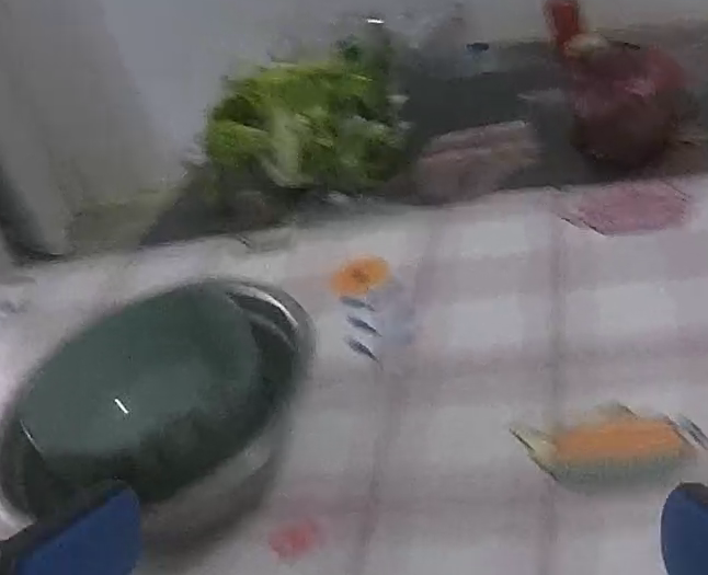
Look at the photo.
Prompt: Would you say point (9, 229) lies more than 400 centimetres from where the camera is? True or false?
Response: false

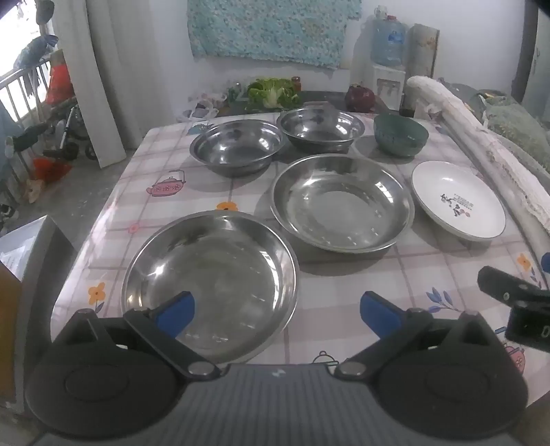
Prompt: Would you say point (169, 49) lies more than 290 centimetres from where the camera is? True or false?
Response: false

